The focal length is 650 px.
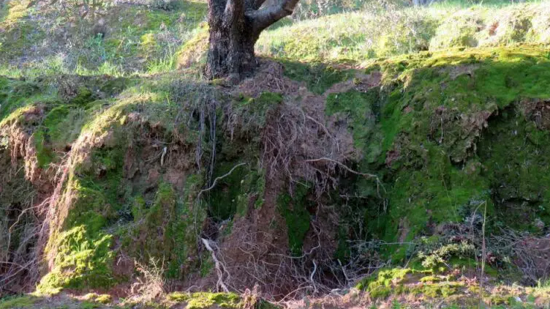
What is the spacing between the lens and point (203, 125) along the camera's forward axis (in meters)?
7.94

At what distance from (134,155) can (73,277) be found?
170 centimetres

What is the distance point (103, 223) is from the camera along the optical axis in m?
7.20

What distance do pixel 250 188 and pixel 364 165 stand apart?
5.19ft

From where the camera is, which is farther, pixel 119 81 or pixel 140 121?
pixel 119 81

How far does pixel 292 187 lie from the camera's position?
7725 millimetres

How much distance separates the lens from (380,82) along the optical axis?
916 centimetres

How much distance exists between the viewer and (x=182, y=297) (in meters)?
6.39

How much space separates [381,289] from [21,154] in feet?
15.5

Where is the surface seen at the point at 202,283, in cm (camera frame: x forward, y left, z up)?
(691, 77, -136)

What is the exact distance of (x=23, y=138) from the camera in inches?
319

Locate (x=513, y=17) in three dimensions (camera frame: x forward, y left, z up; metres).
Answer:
(10.59, -3.79, 2.18)

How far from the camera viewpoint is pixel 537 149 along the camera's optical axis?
791 cm

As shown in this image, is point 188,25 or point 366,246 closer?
point 366,246

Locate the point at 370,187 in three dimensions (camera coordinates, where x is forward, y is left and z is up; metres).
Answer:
(8.13, -1.17, -0.41)

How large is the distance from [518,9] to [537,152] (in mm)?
3763

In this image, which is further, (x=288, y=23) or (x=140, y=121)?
(x=288, y=23)

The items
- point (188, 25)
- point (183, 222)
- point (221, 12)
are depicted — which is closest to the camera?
point (183, 222)

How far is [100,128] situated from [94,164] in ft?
1.51

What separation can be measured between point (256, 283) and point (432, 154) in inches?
104

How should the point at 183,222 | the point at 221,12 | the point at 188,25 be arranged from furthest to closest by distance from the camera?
1. the point at 188,25
2. the point at 221,12
3. the point at 183,222

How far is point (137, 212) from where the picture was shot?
7.26 meters

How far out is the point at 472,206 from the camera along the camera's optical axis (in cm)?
726
